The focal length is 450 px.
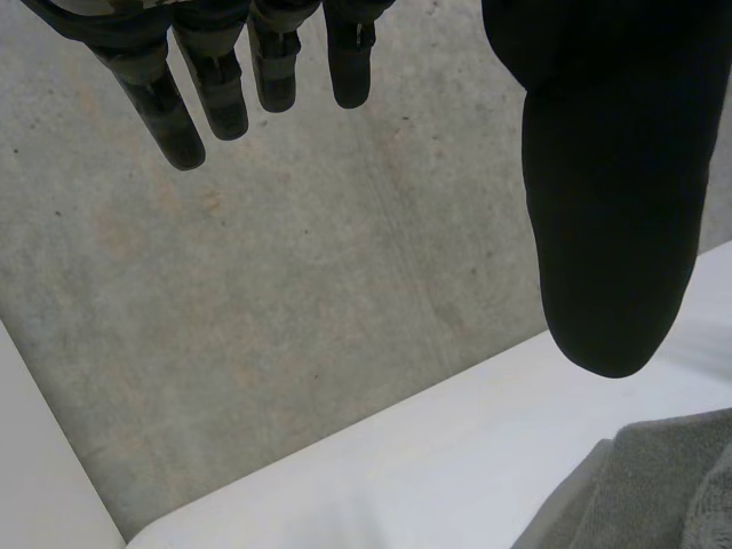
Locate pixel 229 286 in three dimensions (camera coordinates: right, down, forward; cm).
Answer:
(-20.8, 1.2, 67.7)

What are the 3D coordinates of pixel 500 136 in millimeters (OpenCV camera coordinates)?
(223, -237, 749)

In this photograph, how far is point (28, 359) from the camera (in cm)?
62.7

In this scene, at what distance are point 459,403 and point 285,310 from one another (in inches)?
11.91

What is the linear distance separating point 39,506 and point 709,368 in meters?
0.85

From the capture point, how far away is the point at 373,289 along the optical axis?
726 mm

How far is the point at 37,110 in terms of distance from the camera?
597mm

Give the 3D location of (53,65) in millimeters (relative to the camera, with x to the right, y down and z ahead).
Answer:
(-420, -284, 595)

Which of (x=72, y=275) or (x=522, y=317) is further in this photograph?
(x=522, y=317)

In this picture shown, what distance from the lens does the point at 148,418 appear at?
669 millimetres

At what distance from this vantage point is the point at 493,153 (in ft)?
2.46

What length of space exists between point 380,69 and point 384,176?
0.16 m

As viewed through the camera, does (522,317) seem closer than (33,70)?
No

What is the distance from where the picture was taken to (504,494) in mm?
492

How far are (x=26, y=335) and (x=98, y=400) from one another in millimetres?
133

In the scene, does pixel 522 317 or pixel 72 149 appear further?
pixel 522 317

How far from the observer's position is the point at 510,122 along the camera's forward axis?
75.1cm

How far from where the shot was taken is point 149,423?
26.40 inches

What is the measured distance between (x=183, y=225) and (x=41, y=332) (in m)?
0.25

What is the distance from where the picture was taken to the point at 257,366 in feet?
2.29

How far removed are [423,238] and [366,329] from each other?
0.18 m
